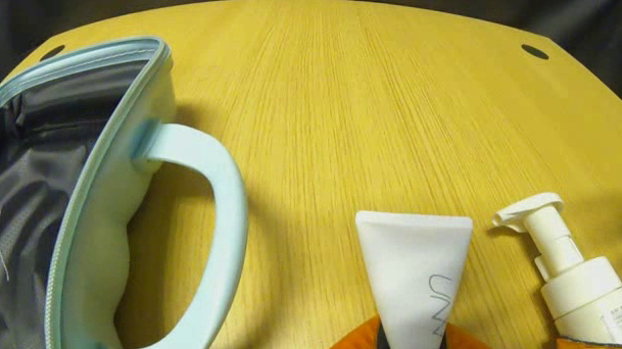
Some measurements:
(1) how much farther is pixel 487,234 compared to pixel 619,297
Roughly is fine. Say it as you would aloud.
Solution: Eighty-two millimetres.
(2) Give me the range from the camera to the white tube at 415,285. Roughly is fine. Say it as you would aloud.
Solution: One hundred twenty-three millimetres.
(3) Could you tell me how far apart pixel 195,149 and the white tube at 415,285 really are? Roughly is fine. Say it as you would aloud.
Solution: One hundred twenty-three millimetres.
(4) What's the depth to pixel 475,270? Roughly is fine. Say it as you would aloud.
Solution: One hundred sixty-three millimetres.
